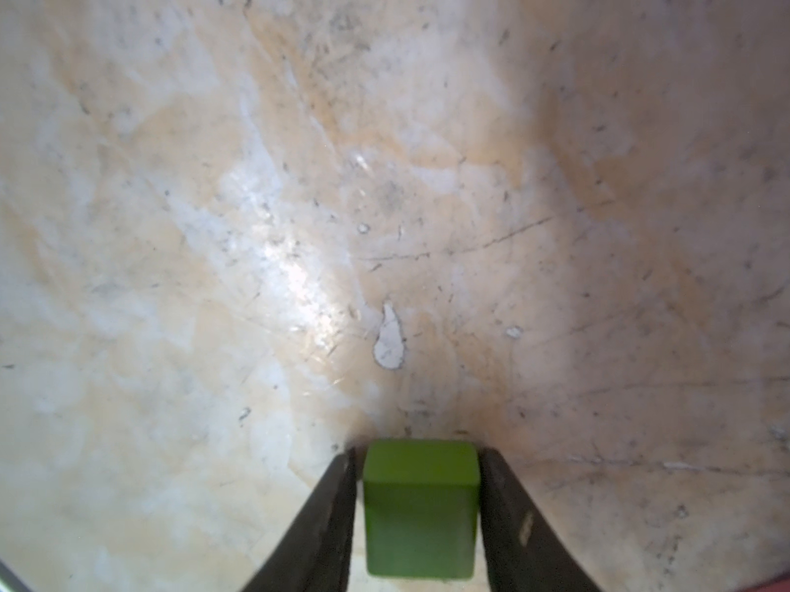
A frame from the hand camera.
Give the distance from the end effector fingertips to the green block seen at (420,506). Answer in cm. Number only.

1.0

